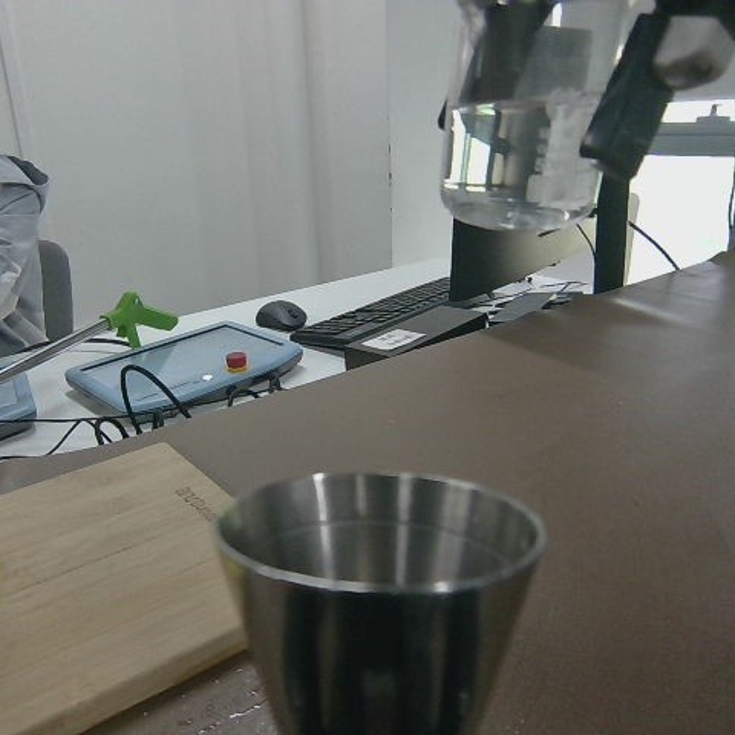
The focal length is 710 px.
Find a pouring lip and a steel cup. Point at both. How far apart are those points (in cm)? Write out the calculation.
Pouring lip: at (250, 565), depth ≈ 13.9 cm
Steel cup: at (423, 574), depth ≈ 18.1 cm
Gap in the image plane ≈ 4.3 cm
Depth gap = 18.1 − 13.9 = 4.2 cm
Distance = √(gap in the image plane² + depth gap²) = √(4.3² + 4.2²) = 6.0 cm
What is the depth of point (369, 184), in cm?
239.3
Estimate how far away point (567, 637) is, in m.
0.374
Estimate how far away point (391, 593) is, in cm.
12.6
